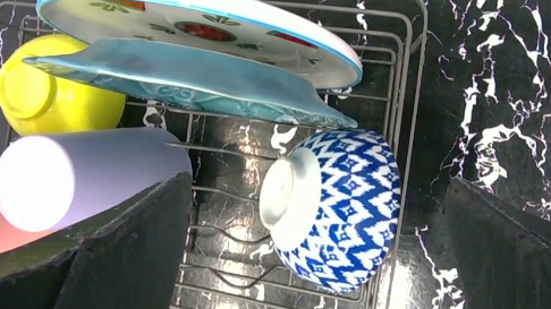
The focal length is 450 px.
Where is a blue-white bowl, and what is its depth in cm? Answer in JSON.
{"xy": [330, 197], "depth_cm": 26.7}
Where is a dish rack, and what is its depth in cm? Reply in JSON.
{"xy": [235, 290], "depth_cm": 40.4}
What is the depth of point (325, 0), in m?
0.399
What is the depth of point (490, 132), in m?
0.368
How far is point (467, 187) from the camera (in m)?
0.128
